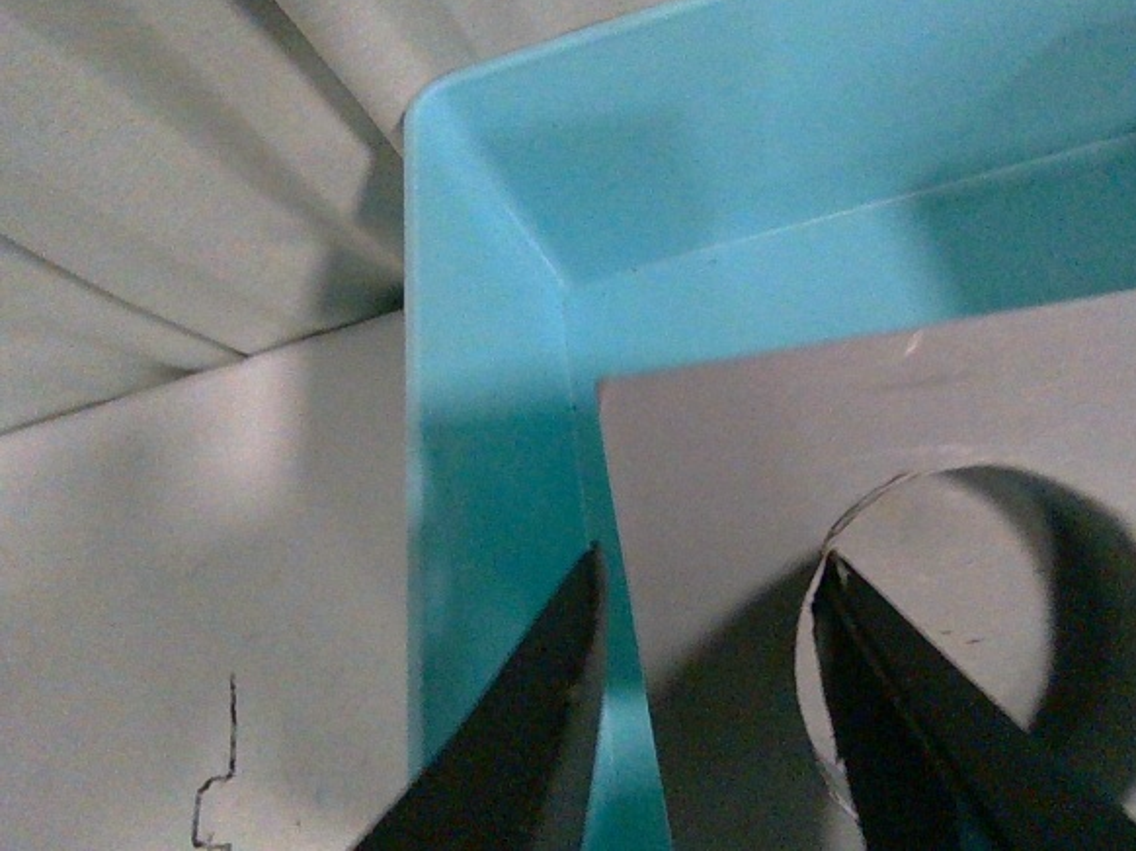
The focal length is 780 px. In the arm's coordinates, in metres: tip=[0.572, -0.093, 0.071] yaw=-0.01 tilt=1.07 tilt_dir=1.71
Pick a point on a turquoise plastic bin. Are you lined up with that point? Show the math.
Turquoise plastic bin: at (943, 118)
Spot straight below the gripper: (692, 559)
Offset right in the picture ≈ 0.067 m
Offset up in the picture ≈ 0.157 m
Picture right, in the arm's axes = (cos(yaw), sin(yaw)) = (cos(-0.01), sin(-0.01)) = (1.000, -0.010)
Picture up, in the arm's axes = (-sin(yaw), cos(yaw)) = (0.010, 1.000)
Move = offset right × picture right + offset up × picture up = 0.067 × (1.000, -0.010) + 0.157 × (0.010, 1.000) = (0.069, 0.156) m
New position = tip + move = (0.572, -0.093) + (0.069, 0.156) = (0.641, 0.063) m
Length of the move = √(0.069² + 0.156²) = 0.171 m
Lined up (within 0.02 m)? 0.171 ≥ 0.02, so no
